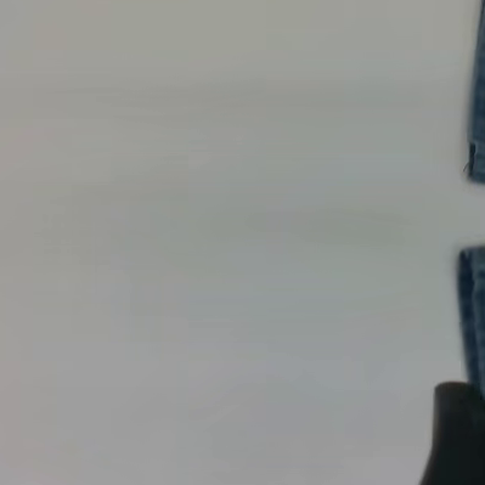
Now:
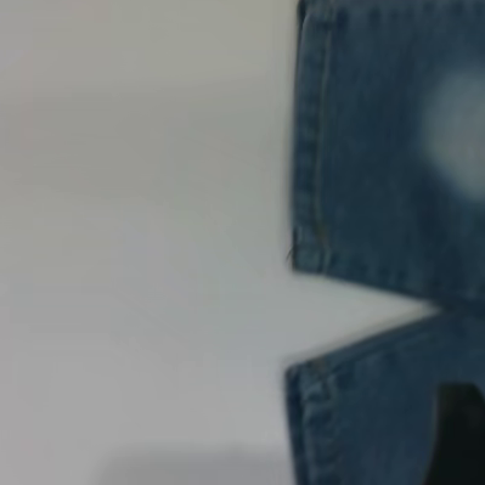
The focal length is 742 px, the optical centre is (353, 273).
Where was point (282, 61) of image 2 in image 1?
[468, 20]
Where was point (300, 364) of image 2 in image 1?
[472, 248]
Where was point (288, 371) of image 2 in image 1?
[461, 253]
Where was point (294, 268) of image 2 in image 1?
[469, 176]
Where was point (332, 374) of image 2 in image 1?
out of view
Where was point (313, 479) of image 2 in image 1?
[479, 340]
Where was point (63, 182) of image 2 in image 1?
[291, 105]
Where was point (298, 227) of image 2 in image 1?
[475, 144]
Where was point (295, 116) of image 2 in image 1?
[477, 61]
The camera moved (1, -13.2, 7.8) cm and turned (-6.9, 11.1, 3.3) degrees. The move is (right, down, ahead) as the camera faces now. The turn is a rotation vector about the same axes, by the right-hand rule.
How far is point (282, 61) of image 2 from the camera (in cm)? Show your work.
In image 1: (468, 20)
Lens distortion: small
With the camera's turn undone = (468, 20) rotated by (6.9, -11.1, -3.3) degrees = (307, -84)
Parallax in y = -84 - 61 = -145 px
Pixels from centre = -84 - 273 = -357 px
Depth = (focal length × move down - pixels from centre × move ahead) / parallax = (742 × (-13.2) - (-357) × 7.8) / (-145) = (-9794.4 - (-2784.6)) / (-145) = -7009.8 / (-145) = 48.3 cm
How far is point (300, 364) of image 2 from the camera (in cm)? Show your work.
In image 1: (472, 248)
Lens distortion: small
With the camera's turn undone = (472, 248) rotated by (6.9, -11.1, -3.3) degrees = (323, 156)
Parallax in y = 156 - 364 = -208 px
Pixels from centre = 156 - 273 = -117 px
Depth = (focal length × move down - pixels from centre × move ahead) / parallax = (742 × (-13.2) - (-117) × 7.8) / (-208) = (-9794.4 - (-912.6)) / (-208) = -8881.8 / (-208) = 42.7 cm
